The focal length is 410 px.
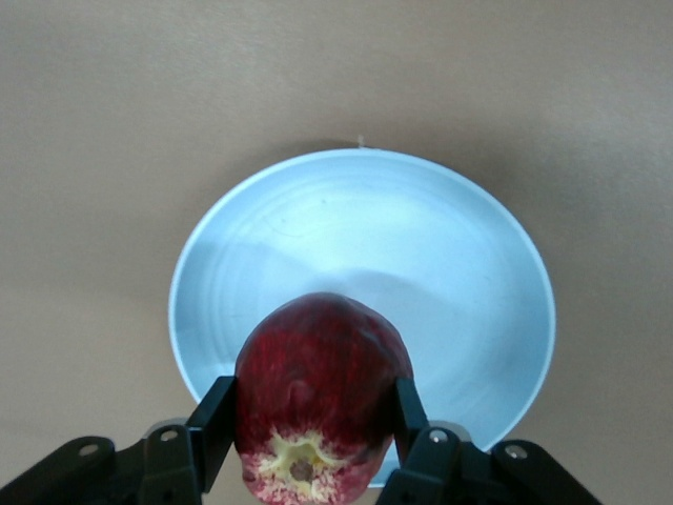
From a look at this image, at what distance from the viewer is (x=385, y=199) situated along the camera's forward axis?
204mm

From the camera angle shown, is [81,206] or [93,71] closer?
[93,71]

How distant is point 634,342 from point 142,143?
29.3 cm

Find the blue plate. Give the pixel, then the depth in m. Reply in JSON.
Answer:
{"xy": [421, 233], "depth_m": 0.210}

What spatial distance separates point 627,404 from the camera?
24.7 centimetres

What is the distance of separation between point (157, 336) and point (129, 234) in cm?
6.5

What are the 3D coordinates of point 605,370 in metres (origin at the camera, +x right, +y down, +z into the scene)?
(0.158, 0.068, 0.240)

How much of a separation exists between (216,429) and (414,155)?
15.1 centimetres

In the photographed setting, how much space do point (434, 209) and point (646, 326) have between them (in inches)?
5.65

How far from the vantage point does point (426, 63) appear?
0.619ft

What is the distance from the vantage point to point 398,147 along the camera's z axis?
203mm

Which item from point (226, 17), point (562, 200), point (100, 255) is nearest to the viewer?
point (226, 17)

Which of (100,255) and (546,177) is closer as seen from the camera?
(546,177)

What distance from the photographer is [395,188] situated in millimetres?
199

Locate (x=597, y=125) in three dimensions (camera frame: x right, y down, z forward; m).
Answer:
(0.124, -0.063, 0.194)

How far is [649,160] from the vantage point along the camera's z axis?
19.8 cm

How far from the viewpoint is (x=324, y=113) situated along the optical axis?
0.199 m

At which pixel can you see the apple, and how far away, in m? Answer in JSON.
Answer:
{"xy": [317, 390], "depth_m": 0.134}

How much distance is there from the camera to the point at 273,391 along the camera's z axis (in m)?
0.136
